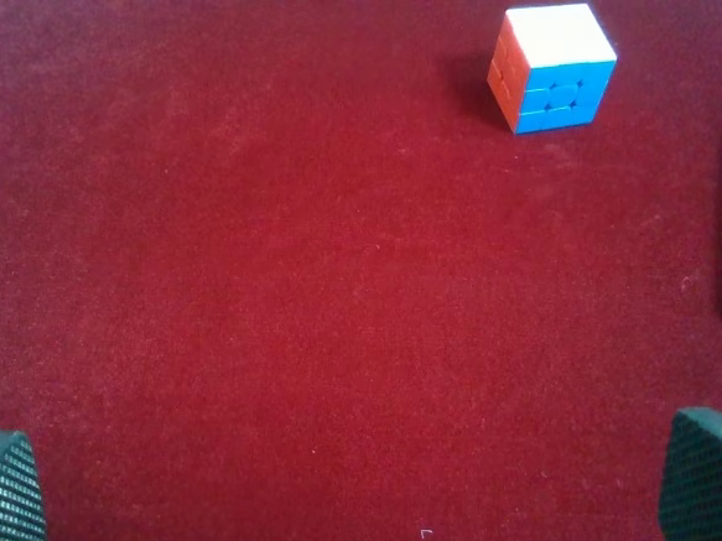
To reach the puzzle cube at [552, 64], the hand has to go right.
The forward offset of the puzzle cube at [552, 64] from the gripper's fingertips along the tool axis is 0.374 m.
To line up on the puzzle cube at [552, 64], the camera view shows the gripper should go up.
